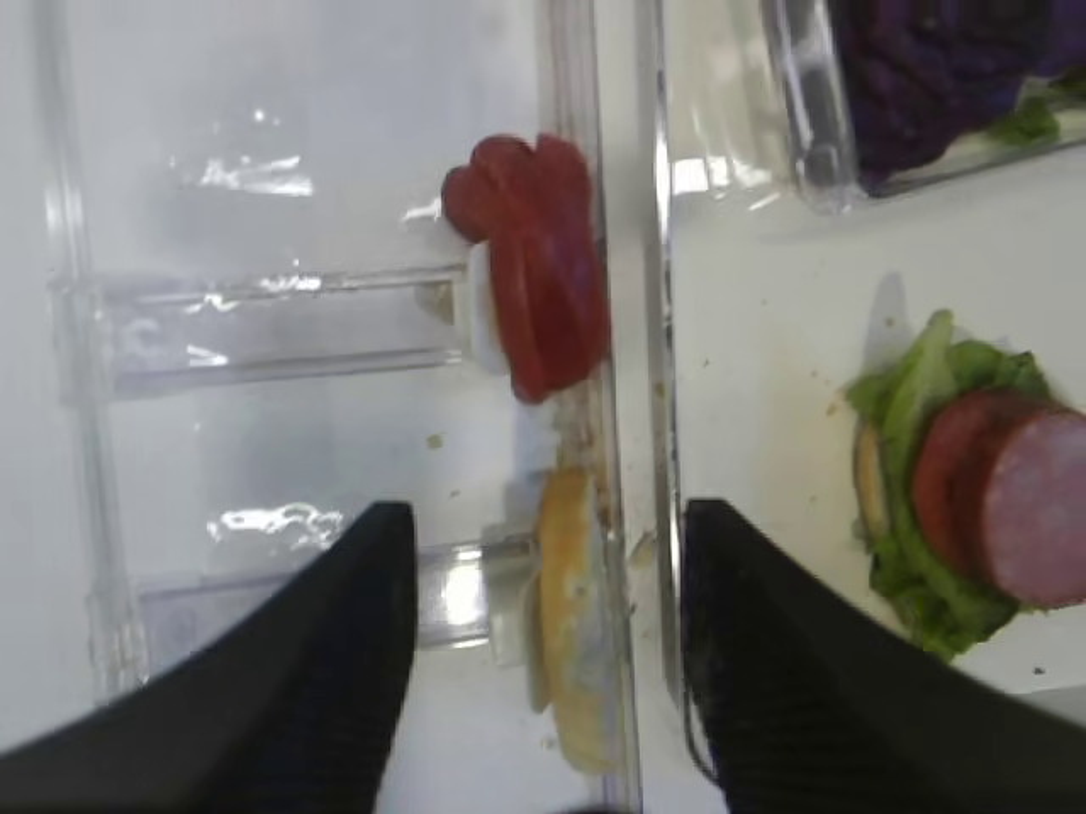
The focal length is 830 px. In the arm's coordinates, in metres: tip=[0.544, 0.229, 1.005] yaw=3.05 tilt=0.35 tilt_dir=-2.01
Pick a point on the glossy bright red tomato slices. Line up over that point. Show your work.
Glossy bright red tomato slices: at (535, 262)
Where the gripper would land: (480, 424)
Error right in the picture: about 0.012 m
Error up in the picture: about 0.053 m
Picture right, in the arm's axes = (cos(yaw), sin(yaw)) = (cos(3.05), sin(3.05)) = (-0.996, 0.091)
Picture up, in the arm's axes = (-sin(yaw), cos(yaw)) = (-0.091, -0.996)
Move = error right * picture right + error up * picture up = 0.012 * (-0.996, 0.091) + 0.053 * (-0.091, -0.996) = (-0.017, -0.052) m
Target = tip + move = (0.544, 0.229) + (-0.017, -0.052) = (0.527, 0.177) m
Length of the move = sqrt((-0.017)^2 + (-0.052)^2) = 0.055 m
Lined up to begin with (within 0.02 m)? 0.055 >= 0.02, so no
